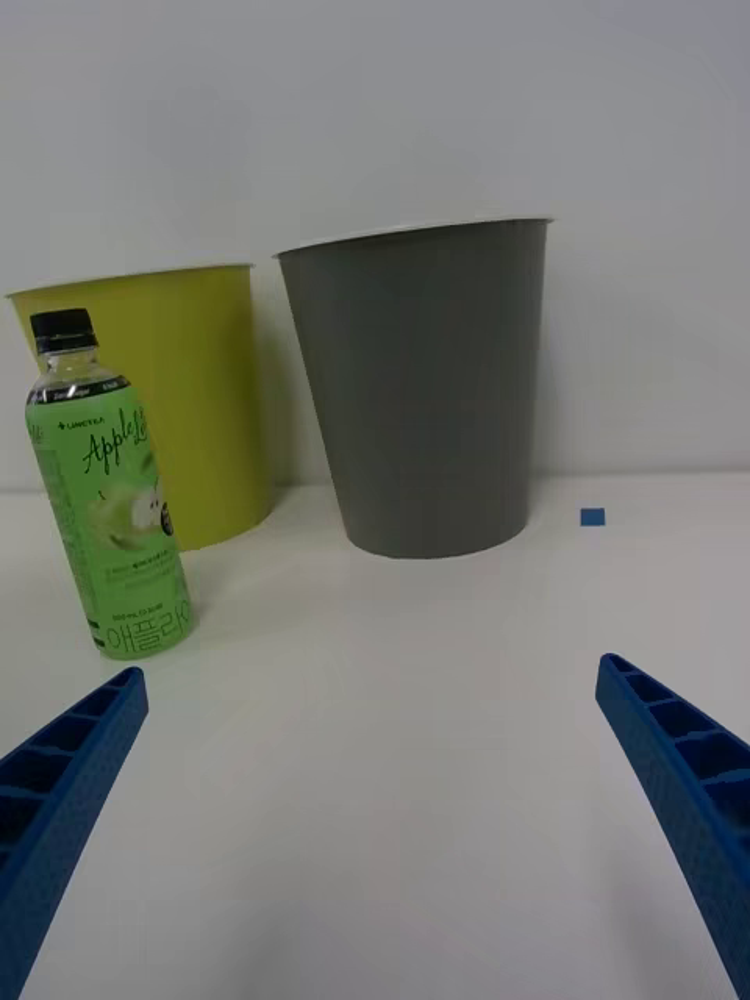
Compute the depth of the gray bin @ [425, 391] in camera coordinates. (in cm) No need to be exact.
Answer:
41 cm
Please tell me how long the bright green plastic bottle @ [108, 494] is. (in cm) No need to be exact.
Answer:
21 cm
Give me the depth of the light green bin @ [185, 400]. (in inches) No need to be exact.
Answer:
19 in
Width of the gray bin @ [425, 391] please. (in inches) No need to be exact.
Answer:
7 in
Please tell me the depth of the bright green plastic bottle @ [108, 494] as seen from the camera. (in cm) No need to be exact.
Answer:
34 cm
